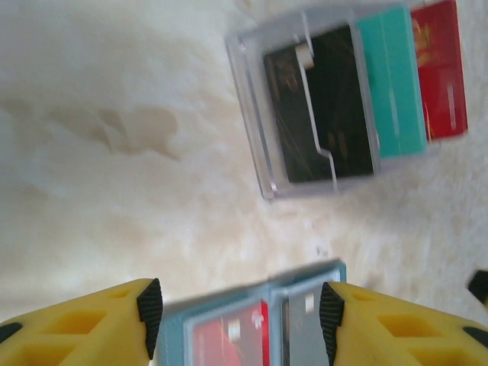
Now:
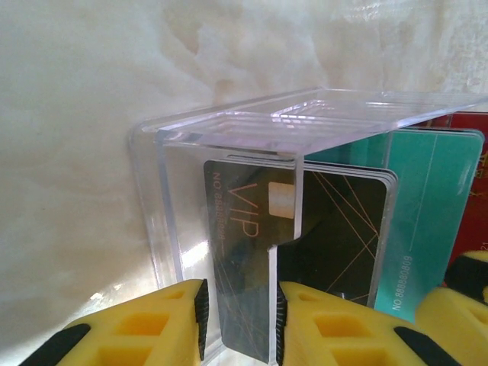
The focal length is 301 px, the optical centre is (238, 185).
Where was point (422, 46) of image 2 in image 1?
hidden
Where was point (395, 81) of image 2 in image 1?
hidden
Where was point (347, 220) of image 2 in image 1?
[337, 51]
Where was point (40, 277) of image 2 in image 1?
[193, 102]
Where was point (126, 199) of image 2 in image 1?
[226, 73]
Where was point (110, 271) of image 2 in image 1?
[222, 111]
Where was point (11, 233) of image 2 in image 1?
[183, 76]
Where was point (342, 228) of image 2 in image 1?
[336, 57]
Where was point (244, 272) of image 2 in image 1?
[293, 115]
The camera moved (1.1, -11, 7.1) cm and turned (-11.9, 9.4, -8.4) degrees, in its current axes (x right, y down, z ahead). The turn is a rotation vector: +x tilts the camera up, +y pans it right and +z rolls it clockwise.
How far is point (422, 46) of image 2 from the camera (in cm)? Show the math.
Match in image 1: hidden, so can't triangulate
Depth by eye ≈ 21.4 cm
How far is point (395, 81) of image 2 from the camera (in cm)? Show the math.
Match in image 1: hidden, so can't triangulate
Depth by eye ≈ 19.8 cm
